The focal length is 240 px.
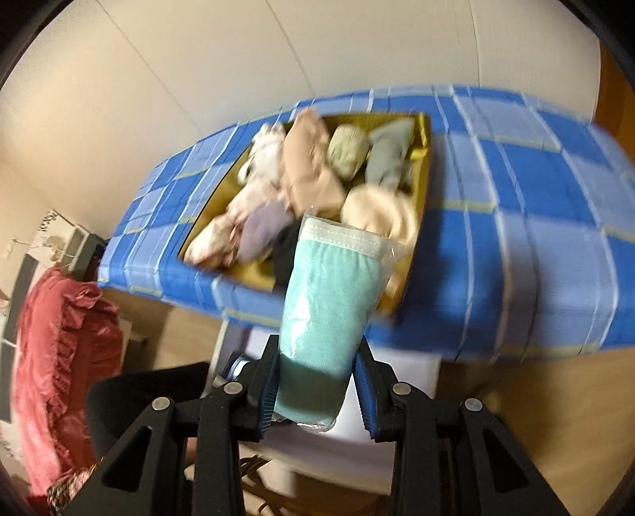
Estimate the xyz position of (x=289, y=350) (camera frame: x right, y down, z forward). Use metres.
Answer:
(-0.011, 0.033, 0.102)

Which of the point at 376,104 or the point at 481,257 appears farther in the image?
the point at 376,104

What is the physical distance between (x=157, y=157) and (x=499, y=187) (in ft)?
3.39

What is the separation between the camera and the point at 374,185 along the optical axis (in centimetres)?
23.5

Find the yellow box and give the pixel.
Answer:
(420,159)

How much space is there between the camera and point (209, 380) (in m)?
0.46

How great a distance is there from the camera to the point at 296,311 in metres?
0.10

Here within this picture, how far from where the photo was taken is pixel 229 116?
1.794 feet

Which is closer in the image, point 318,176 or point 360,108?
point 318,176

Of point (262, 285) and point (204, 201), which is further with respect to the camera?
point (204, 201)

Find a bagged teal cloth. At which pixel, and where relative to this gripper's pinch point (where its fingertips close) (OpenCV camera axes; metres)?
(329,317), offset (0.005, -0.019, -0.032)

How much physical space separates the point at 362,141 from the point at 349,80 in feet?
1.02

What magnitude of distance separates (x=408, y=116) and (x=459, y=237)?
0.18m

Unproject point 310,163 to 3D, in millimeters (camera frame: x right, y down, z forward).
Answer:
(-5, -129, 260)

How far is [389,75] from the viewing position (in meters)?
0.37

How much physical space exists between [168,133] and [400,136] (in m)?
0.76

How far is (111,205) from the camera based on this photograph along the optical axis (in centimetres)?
108.5

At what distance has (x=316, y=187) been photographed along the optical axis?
258mm

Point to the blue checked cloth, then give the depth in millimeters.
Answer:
[516, 238], 187 millimeters

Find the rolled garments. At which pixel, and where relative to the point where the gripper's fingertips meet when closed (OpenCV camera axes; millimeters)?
(317,178), offset (2, -144, 129)

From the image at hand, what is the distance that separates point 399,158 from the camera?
24.4cm
